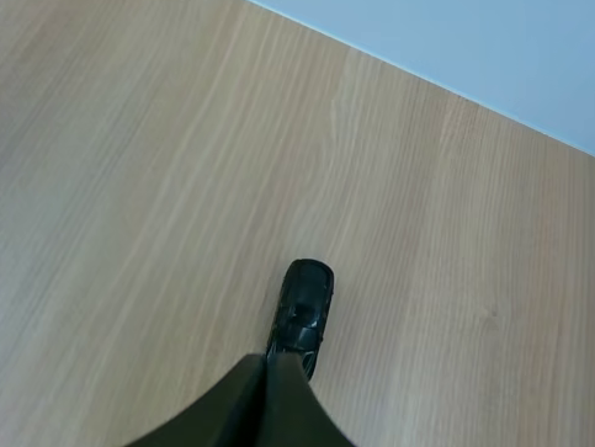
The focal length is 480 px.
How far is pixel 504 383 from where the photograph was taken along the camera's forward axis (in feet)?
0.938

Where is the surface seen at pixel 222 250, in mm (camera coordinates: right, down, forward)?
(-43, 16, 276)

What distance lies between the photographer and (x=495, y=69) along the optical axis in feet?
1.110

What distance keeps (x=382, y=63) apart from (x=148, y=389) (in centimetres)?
27.6

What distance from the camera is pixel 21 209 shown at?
25.9 cm

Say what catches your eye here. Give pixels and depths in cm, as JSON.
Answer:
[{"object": "car", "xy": [303, 301], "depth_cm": 25.4}]

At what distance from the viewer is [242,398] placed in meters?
0.088

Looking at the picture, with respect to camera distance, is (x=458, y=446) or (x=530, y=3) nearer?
(x=458, y=446)

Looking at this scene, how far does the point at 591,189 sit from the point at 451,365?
0.200 meters

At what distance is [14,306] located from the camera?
0.787ft

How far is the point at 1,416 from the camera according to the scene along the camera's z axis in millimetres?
221

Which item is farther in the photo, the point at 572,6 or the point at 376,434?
the point at 572,6

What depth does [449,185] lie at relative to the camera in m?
0.334

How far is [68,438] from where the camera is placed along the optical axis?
22.3cm

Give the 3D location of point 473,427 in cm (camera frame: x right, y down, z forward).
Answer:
(10.4, 12.1, 27.0)

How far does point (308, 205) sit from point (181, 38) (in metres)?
0.142

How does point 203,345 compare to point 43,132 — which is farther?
point 43,132

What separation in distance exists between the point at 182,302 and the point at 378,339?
114mm
